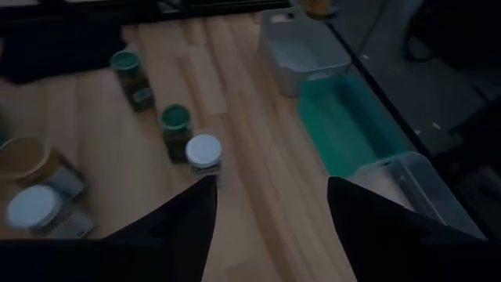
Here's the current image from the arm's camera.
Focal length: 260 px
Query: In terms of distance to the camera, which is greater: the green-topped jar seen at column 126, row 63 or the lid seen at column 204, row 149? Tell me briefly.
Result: I think the green-topped jar.
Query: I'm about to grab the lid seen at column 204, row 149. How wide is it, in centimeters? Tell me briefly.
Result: 5 cm wide.
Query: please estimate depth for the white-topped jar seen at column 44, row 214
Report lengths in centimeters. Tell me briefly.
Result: 27 cm.
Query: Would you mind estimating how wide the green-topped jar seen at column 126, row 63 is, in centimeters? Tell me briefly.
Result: It measures about 4 cm.
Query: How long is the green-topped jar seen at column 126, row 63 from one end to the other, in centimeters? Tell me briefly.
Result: Estimated 11 cm.
